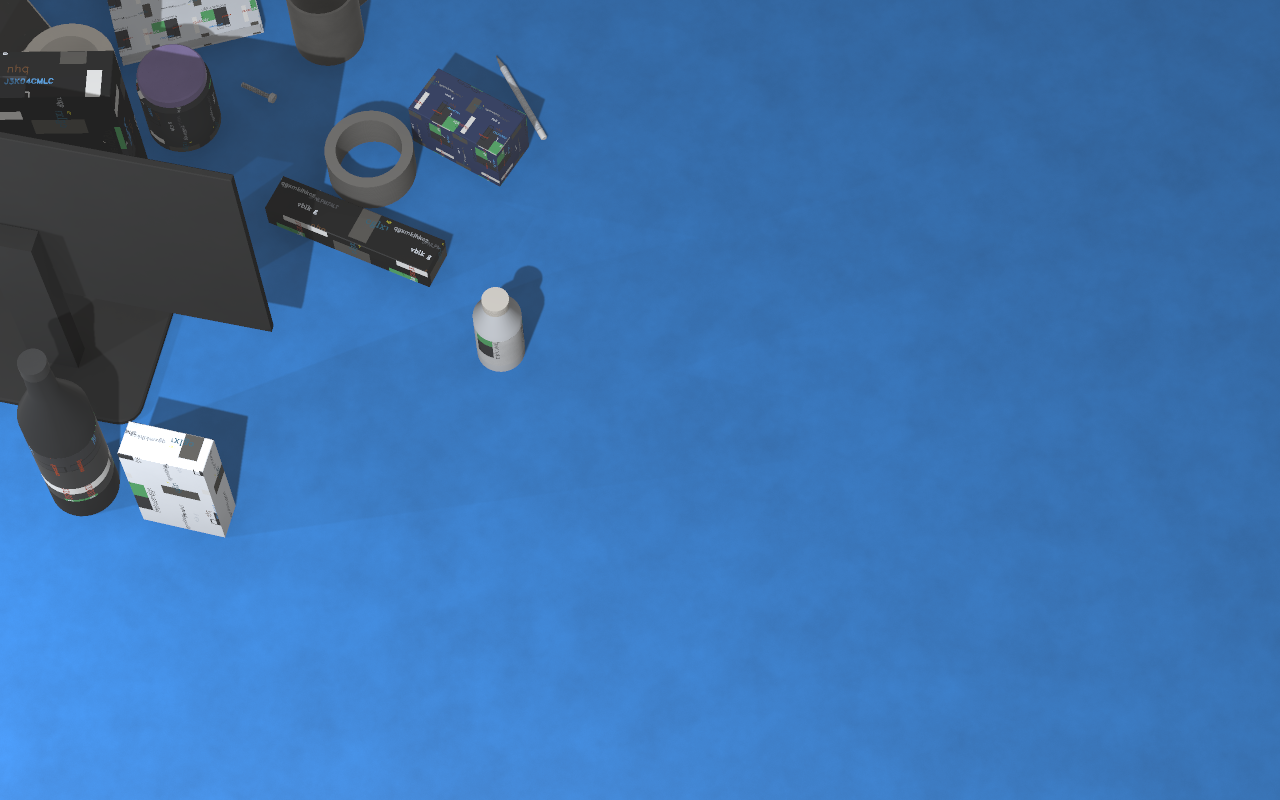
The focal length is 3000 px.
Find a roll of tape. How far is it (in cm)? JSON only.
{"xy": [362, 133], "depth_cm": 346.2}
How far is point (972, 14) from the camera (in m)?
3.547
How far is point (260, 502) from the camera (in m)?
3.284
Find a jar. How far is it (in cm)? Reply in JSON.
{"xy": [178, 98], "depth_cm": 338.1}
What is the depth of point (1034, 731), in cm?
315.7
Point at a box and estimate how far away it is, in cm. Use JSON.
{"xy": [356, 231], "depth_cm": 338.8}
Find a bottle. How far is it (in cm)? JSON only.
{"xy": [498, 330], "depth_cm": 326.8}
